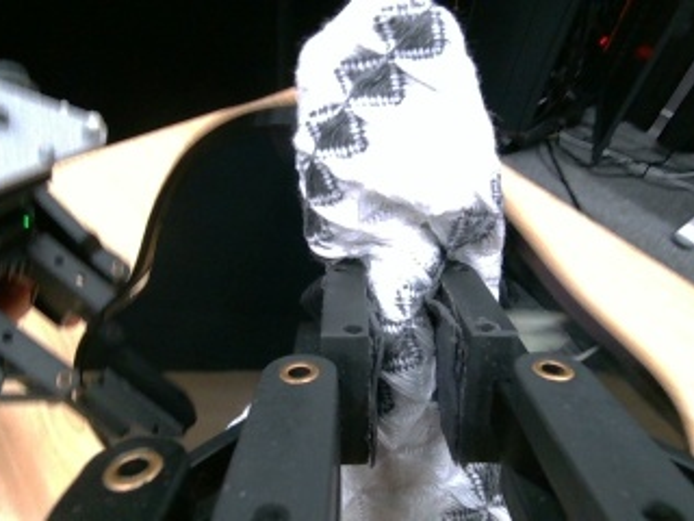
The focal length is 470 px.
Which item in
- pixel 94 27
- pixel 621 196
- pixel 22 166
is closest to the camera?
pixel 22 166

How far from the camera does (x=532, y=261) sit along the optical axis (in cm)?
43.3

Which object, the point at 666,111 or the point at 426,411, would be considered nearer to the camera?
the point at 426,411

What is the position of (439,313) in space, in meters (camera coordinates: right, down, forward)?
(0.017, 0.010, 0.086)

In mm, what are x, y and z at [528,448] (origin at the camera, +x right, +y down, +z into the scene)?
(26, 27, 66)

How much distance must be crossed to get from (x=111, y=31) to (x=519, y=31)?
45.68 inches

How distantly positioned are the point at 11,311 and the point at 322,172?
0.181 metres

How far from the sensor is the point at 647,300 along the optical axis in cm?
41.5

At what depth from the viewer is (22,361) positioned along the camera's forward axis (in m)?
0.167

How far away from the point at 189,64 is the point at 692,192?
1.780 meters

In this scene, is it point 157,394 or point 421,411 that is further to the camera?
point 157,394

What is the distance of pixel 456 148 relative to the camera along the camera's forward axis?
8.7 cm

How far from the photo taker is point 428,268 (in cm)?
9.1

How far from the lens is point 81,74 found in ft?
3.409

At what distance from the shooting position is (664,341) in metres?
0.385

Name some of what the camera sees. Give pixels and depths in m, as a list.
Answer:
- cloth (393,140): 0.088 m

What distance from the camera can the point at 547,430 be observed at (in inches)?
2.23

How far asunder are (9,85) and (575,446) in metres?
0.170
